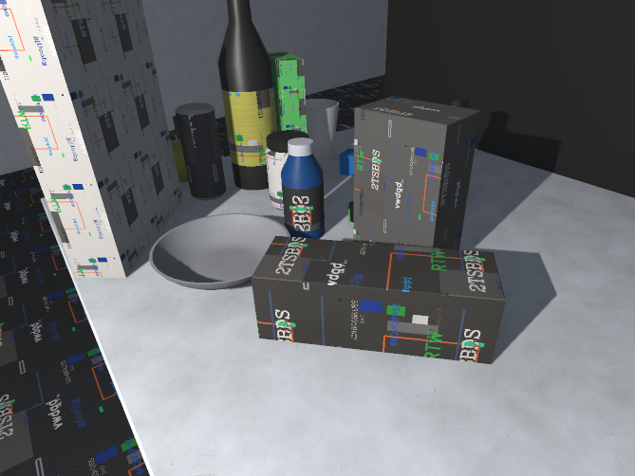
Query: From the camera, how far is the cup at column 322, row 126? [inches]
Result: 30.0 in
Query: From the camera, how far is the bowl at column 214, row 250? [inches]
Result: 21.0 in
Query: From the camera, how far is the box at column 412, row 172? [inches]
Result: 16.2 in
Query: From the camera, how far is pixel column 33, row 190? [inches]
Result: 96.6 in
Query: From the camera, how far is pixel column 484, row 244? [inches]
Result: 21.0 in
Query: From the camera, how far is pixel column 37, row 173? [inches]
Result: 17.3 in
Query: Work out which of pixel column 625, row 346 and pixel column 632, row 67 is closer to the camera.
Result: pixel column 625, row 346
